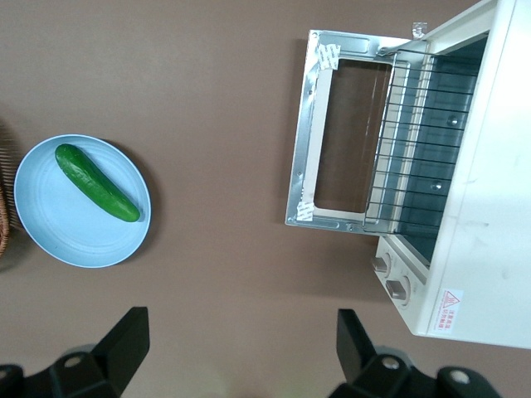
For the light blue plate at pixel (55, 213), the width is 9 in.
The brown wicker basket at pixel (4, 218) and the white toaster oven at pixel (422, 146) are 26 in apart.
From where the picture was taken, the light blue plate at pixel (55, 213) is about 21 in away.
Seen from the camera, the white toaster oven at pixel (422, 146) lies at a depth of 18 in.
